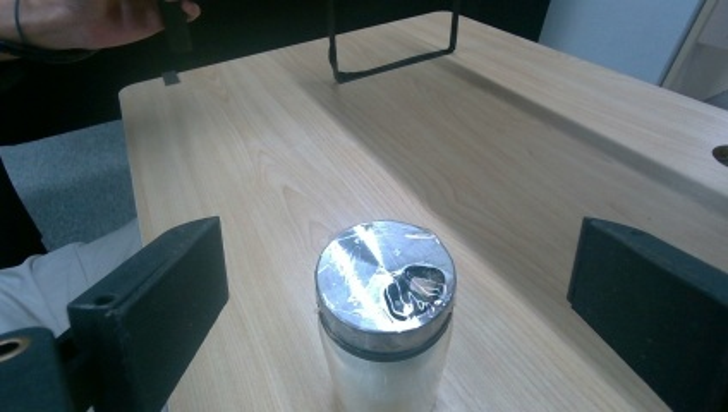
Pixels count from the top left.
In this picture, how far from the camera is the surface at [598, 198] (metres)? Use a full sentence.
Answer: The scene depth at the surface at [598, 198] is 0.351 meters.
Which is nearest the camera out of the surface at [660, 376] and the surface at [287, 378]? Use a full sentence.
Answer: The surface at [660, 376] and the surface at [287, 378] differ in depth, and the closer of them is the surface at [660, 376].
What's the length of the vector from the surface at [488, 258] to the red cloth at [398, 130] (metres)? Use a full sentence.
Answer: I don't see the red cloth anywhere in the frame.
